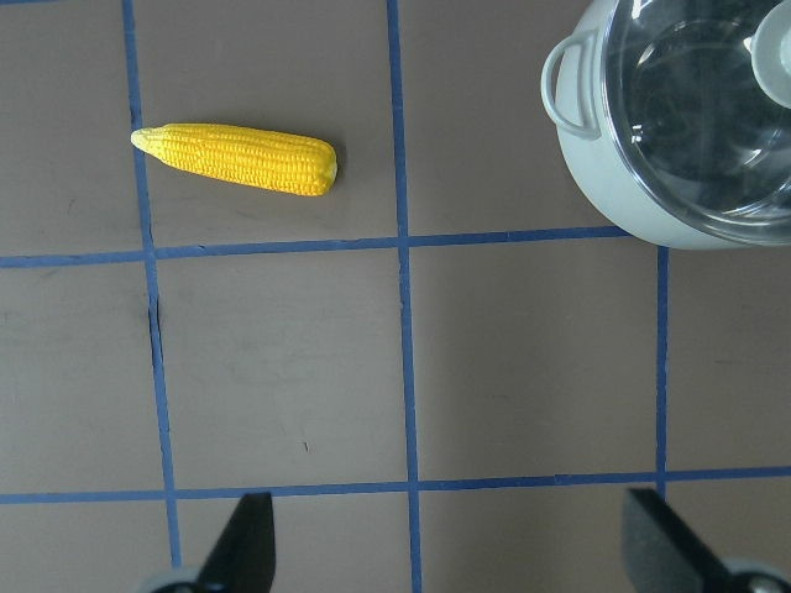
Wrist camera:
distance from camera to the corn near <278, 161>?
~482 mm
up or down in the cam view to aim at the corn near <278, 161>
up
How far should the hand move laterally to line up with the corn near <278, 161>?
left: 114 mm
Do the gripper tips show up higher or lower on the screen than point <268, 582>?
higher
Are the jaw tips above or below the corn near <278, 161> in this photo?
below
